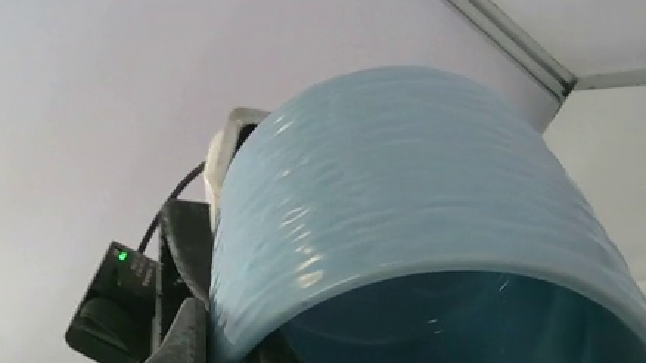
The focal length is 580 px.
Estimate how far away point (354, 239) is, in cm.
10.2
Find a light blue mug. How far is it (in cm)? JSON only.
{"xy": [406, 230], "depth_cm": 9.9}
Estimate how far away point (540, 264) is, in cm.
9.4
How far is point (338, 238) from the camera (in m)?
0.10
